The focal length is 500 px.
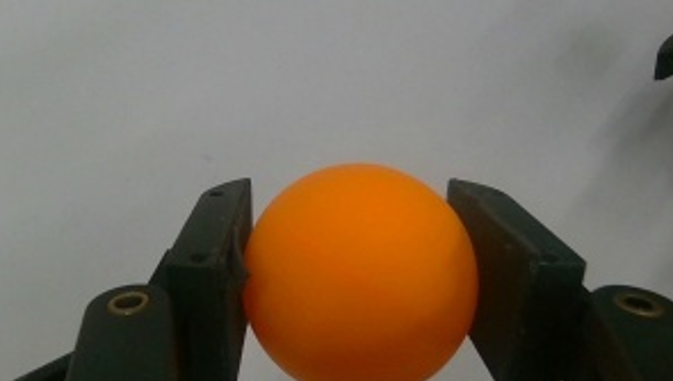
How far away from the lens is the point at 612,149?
0.935 feet

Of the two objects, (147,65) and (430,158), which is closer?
(147,65)

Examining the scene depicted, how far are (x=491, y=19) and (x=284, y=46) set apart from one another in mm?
129

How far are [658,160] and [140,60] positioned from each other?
0.281 meters

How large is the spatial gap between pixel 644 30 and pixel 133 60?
1.013 ft

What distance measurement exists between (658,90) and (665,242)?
10.0 cm

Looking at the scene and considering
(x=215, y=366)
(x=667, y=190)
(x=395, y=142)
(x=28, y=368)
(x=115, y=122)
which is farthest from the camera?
(x=667, y=190)

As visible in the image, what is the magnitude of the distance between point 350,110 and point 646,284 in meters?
0.171

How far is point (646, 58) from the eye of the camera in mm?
322

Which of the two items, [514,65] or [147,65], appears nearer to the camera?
[147,65]

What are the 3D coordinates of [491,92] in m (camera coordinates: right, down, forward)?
(0.083, -0.053, 0.277)

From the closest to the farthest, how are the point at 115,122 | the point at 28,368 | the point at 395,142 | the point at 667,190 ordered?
the point at 28,368, the point at 115,122, the point at 395,142, the point at 667,190

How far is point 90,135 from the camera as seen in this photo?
0.205m

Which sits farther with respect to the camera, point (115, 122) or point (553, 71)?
point (553, 71)

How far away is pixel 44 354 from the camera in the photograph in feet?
0.552

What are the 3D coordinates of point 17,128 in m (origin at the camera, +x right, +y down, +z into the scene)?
(-0.134, -0.026, 0.198)

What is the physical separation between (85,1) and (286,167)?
12.6 cm

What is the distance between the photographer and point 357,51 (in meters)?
0.262

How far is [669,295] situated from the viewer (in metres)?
0.257

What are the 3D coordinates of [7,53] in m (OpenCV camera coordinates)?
(-0.145, -0.061, 0.210)

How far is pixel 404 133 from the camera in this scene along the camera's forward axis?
25.0 cm

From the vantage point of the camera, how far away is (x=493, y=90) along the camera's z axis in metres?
0.279

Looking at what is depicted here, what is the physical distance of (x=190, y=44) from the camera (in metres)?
0.237
